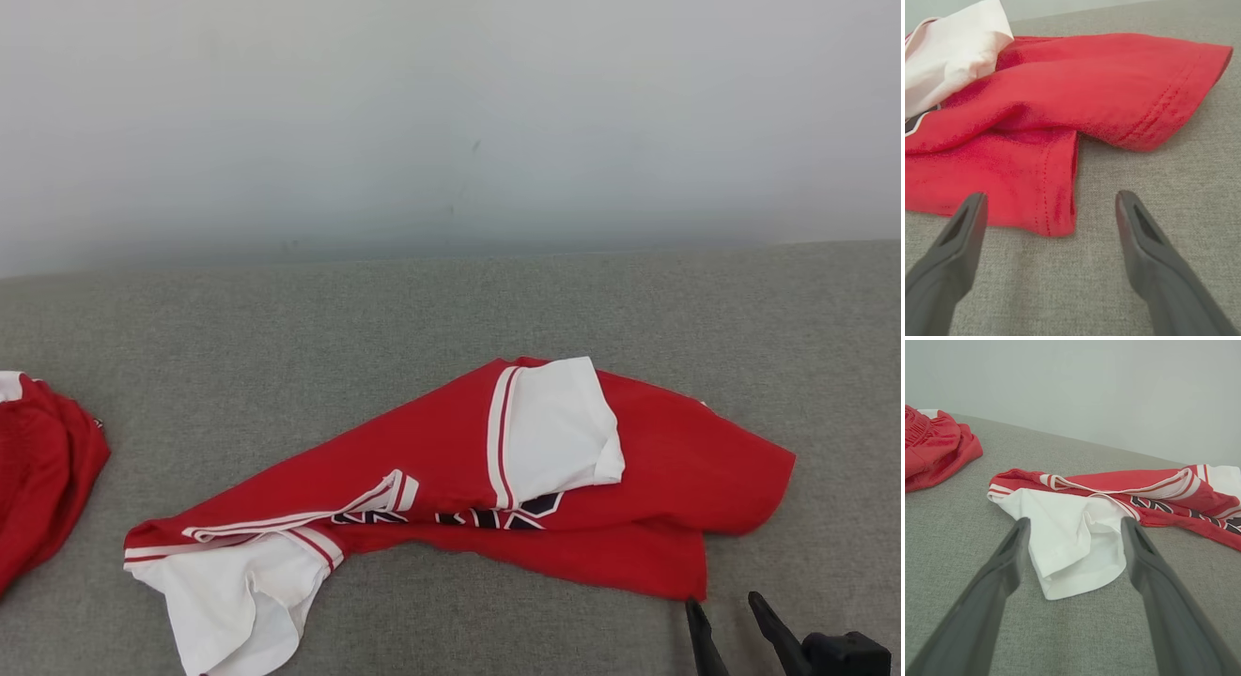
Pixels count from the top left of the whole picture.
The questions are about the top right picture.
Quick check: how far is the garment at [1036, 103] from the point at [913, 219] (m)? Return JSON. -> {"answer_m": 0.087}
What's farther from the viewpoint: the point at [1113, 288] or the garment at [1036, 103]? Return JSON. -> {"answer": "garment at [1036, 103]"}
Estimate the true distance between the point at [1125, 20] and the point at [1240, 183]. Use m. Return JSON. -> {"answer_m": 0.231}
Distance from the point at [1109, 143] to the point at [1041, 81] (m)? Return JSON. -> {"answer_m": 0.051}
what's the real distance the point at [964, 225] to the point at [1113, 288]
Use m. Return JSON. -> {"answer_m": 0.066}
distance camera the point at [1125, 20]
Use m. Return JSON. -> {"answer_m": 0.322}
Give the depth of the point at [964, 225] relative to the camera. Use m. Return JSON. -> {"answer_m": 0.092}
Tell me how far into the scene the point at [1041, 81] sits, measured from the camera. Use m. Return JSON. -> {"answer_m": 0.170}
